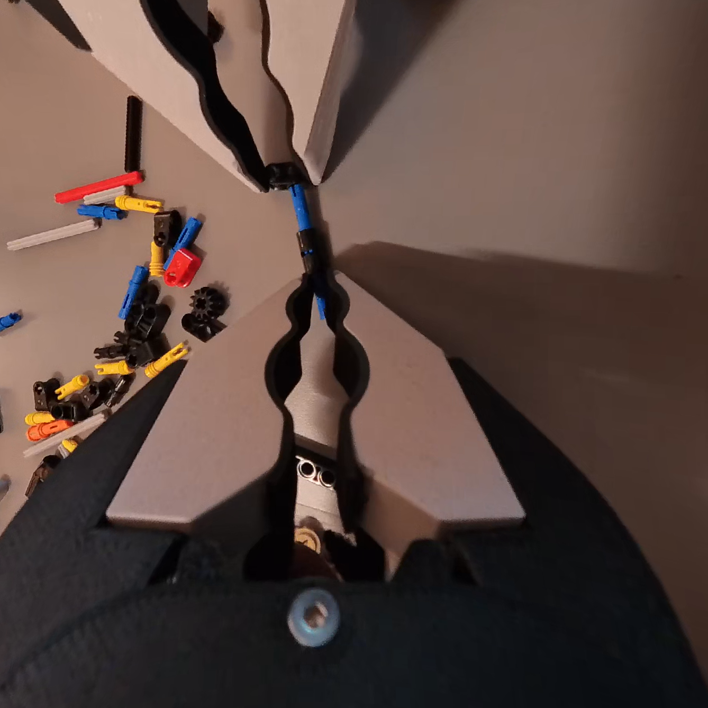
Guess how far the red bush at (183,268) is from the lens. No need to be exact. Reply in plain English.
The camera is 16 centimetres from the red bush at (183,268).

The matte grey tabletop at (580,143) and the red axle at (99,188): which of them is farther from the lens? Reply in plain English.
My answer is the red axle.

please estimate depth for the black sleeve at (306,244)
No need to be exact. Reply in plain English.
The depth is 14 centimetres.

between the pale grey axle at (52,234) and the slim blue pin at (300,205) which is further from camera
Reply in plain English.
The pale grey axle, by depth.

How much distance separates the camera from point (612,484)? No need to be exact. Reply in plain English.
Roughly 14 centimetres.

